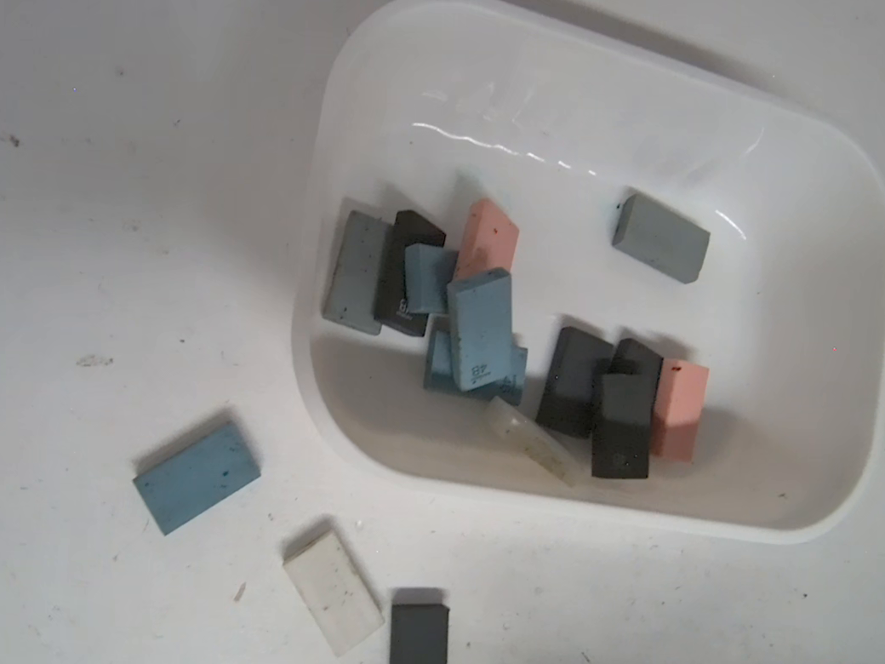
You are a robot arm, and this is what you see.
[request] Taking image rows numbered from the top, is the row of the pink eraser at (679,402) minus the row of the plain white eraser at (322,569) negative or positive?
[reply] negative
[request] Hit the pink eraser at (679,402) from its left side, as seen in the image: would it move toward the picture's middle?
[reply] no
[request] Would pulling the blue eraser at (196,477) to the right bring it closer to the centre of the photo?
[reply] yes
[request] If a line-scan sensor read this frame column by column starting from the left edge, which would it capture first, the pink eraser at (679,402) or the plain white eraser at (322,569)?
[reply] the plain white eraser
